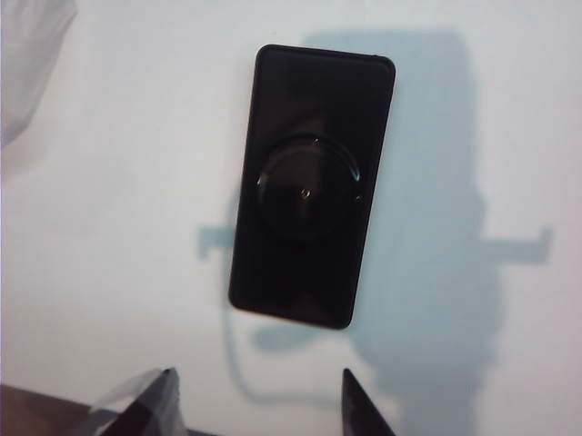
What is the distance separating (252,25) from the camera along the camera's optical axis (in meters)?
0.220

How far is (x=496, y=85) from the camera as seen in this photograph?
0.685ft

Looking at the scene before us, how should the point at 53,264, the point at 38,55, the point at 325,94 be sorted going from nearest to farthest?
the point at 325,94 → the point at 38,55 → the point at 53,264

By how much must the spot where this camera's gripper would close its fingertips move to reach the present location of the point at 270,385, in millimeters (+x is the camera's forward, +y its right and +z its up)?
(157, -7, -66)

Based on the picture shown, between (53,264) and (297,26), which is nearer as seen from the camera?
(297,26)

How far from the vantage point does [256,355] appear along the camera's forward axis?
0.250 m

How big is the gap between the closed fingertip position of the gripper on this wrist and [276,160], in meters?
0.132

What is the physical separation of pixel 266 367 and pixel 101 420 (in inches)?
4.77

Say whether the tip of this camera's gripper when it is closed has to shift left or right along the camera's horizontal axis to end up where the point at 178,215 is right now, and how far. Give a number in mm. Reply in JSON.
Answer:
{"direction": "left", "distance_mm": 60}

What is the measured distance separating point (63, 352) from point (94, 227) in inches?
3.47

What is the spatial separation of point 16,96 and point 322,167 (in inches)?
6.74

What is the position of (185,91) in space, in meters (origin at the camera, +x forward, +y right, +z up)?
(0.231, -0.062, 0.070)

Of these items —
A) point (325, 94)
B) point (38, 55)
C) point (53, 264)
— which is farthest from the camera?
point (53, 264)

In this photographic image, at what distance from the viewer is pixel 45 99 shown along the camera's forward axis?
0.243 m

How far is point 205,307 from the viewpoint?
0.250 meters

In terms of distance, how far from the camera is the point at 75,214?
0.252 meters

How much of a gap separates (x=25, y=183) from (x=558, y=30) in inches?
12.04

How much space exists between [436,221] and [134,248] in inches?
6.95

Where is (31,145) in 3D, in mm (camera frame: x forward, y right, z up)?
(249, -159, 43)

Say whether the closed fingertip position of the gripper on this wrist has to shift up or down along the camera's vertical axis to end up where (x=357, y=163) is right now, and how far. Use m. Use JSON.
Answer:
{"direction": "up", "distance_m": 0.064}

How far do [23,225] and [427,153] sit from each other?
0.246 metres

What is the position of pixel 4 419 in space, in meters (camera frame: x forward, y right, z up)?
(0.285, -0.204, -0.141)

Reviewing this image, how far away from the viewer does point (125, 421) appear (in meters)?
0.078

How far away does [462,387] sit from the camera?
23.6cm

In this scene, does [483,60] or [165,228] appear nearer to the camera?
[483,60]

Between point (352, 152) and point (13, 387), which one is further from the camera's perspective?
point (13, 387)

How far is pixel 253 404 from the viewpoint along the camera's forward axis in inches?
10.08
